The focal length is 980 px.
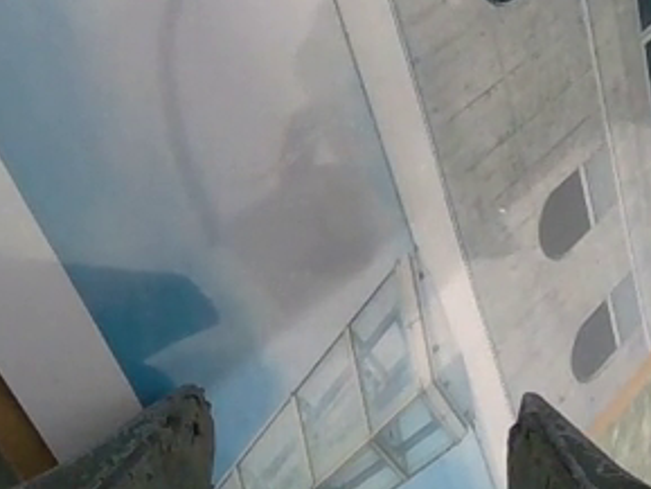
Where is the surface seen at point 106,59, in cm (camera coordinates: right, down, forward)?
(-2.9, -2.5, 13.4)

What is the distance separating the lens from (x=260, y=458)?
168 mm

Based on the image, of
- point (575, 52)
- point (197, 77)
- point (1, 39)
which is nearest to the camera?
point (1, 39)

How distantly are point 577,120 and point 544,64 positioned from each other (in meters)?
0.019

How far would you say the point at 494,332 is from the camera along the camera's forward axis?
20.7cm

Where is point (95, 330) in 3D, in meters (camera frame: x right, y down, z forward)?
(-0.033, 0.012, 0.141)

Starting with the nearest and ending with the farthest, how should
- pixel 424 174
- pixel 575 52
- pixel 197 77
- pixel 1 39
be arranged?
pixel 1 39, pixel 197 77, pixel 424 174, pixel 575 52

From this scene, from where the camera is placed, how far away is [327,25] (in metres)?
0.159

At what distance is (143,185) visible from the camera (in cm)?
14.2

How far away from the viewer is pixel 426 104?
0.585ft

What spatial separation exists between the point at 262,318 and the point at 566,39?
0.092 metres

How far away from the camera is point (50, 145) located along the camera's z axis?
131 mm

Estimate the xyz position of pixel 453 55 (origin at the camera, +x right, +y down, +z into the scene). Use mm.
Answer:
(24, -35, 181)

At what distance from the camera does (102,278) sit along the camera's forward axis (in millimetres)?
140

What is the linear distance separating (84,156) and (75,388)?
1.31 inches

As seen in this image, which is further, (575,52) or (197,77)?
(575,52)

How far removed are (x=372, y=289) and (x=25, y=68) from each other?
0.248ft

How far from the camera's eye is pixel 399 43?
0.560 ft

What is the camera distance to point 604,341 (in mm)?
240

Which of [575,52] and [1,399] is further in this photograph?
[575,52]

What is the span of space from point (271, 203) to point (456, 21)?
52 millimetres

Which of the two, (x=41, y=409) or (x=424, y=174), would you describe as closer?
(x=41, y=409)
